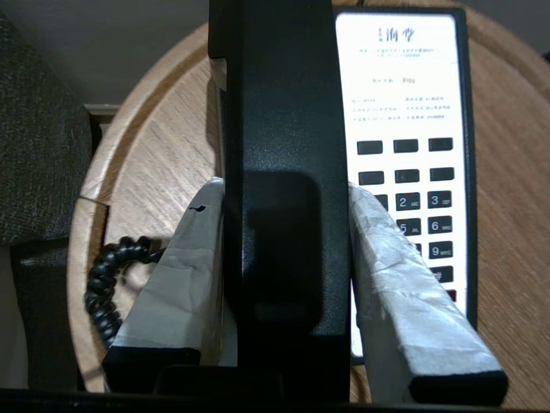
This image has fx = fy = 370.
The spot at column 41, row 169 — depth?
I'd estimate 460mm.

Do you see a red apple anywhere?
No.

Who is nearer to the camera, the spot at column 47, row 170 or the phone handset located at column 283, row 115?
The phone handset located at column 283, row 115 is nearer the lens.

